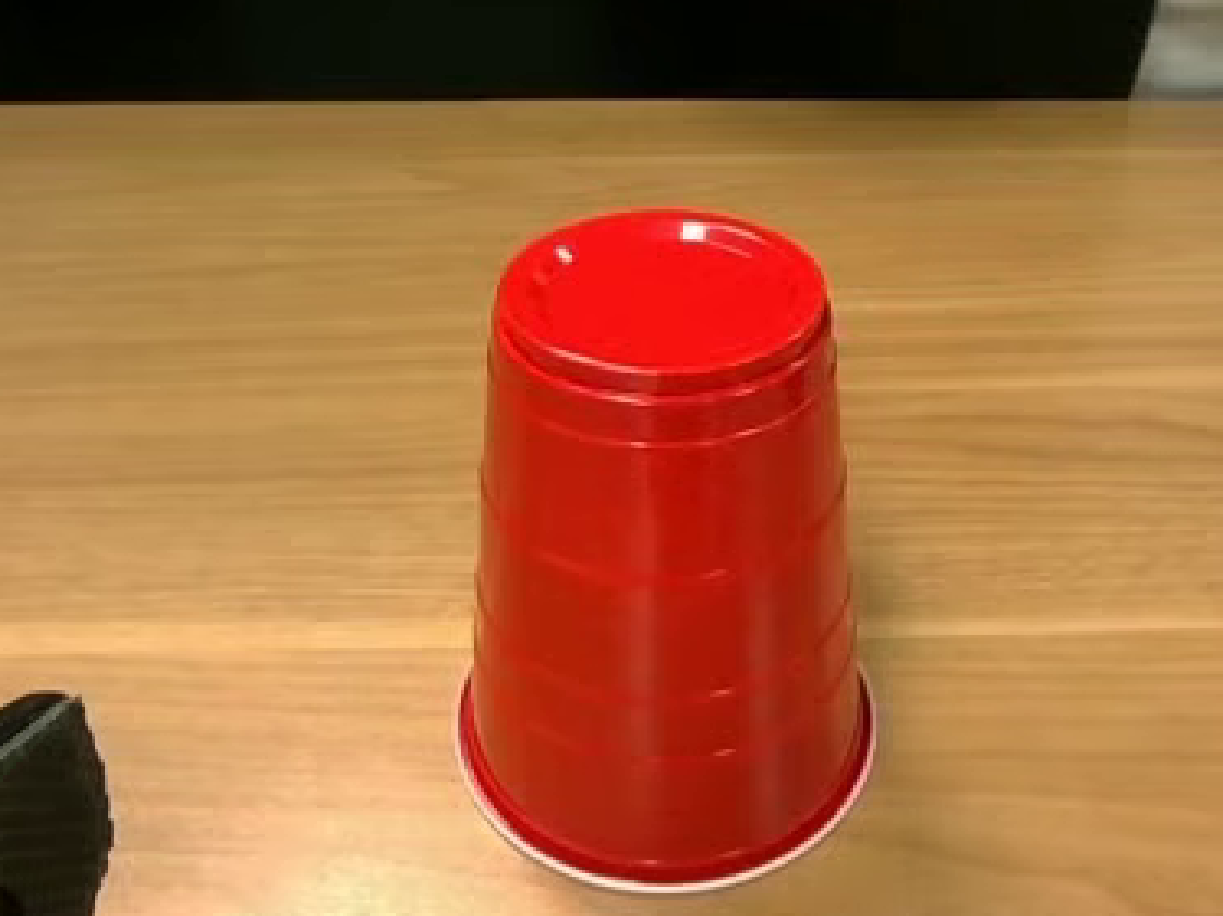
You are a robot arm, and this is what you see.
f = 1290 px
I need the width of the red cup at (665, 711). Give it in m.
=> Approximately 0.070 m.
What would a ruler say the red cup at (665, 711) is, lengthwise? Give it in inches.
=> Around 5.3 in, longest side.
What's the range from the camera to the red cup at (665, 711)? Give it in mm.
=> Approximately 235 mm.
